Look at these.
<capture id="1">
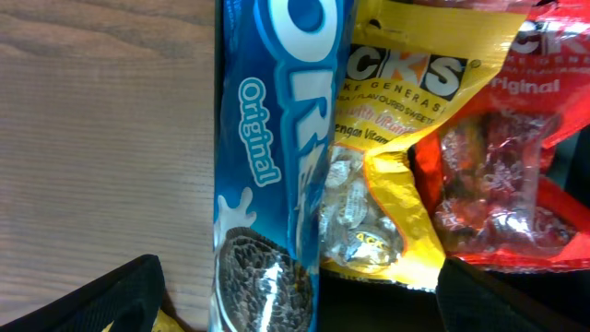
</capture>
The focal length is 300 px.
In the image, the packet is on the right.
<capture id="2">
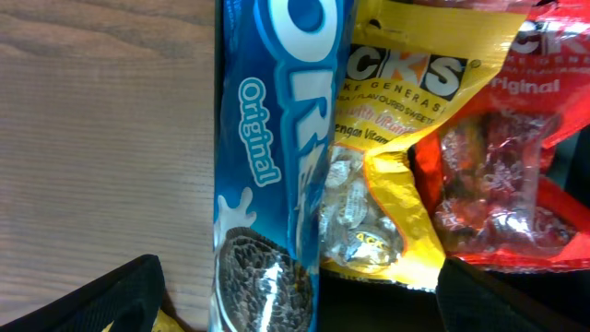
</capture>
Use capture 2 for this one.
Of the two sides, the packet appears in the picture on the right.
